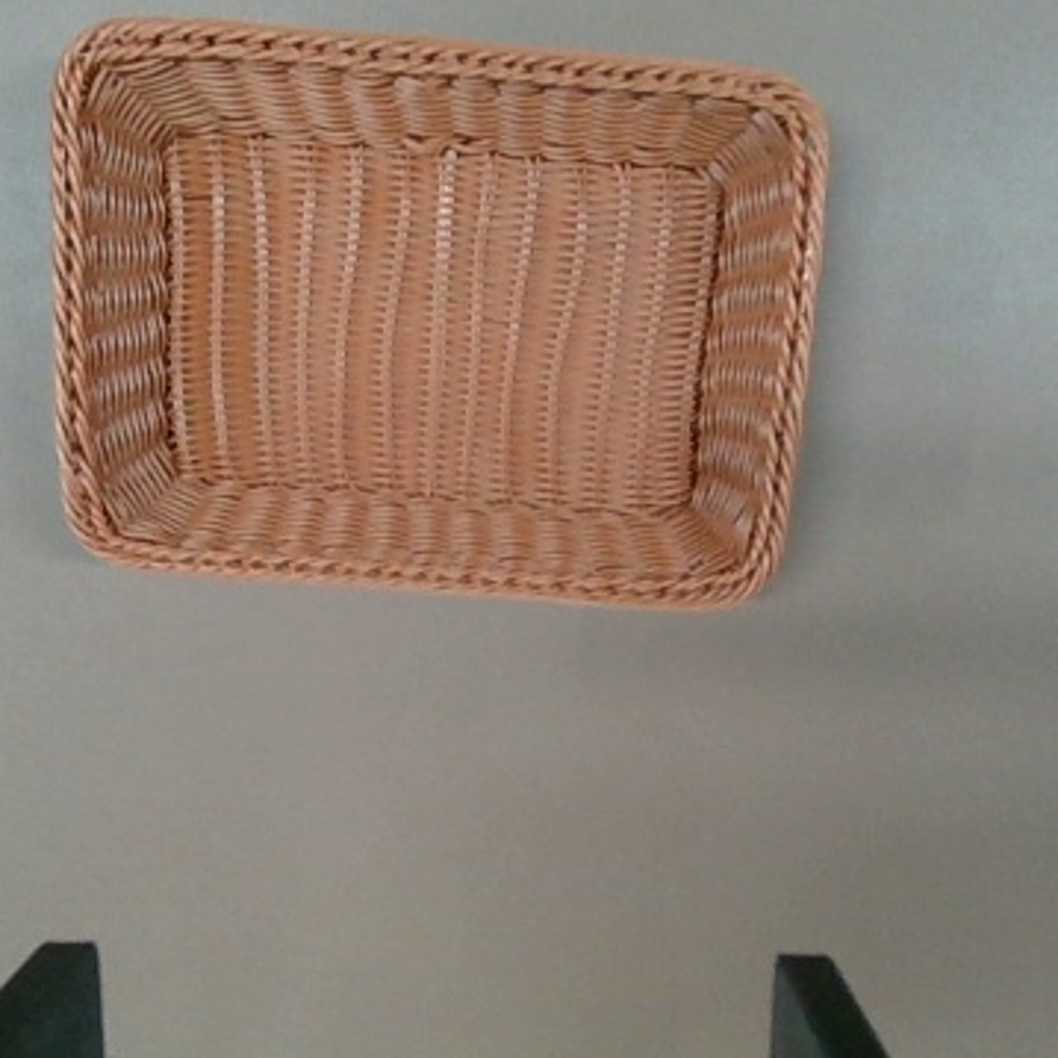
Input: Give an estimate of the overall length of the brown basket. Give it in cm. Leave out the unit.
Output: 34.3
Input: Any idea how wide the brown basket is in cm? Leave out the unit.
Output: 24.1
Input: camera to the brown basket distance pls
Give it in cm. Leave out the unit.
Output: 57.5
